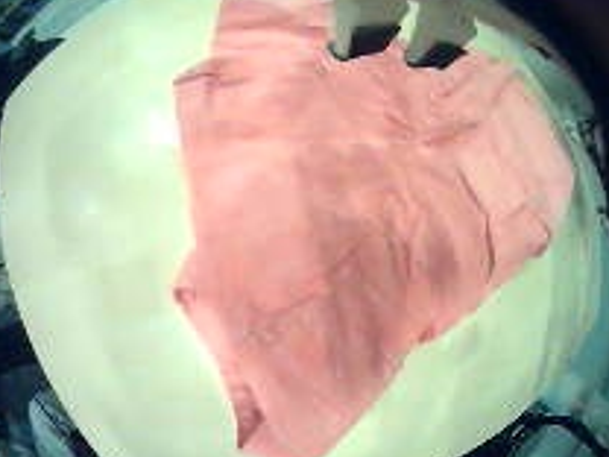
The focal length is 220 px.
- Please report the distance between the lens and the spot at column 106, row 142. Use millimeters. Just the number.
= 147
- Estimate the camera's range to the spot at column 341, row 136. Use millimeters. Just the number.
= 142
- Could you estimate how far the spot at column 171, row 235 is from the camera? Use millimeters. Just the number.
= 147
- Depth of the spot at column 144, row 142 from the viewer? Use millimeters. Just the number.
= 151
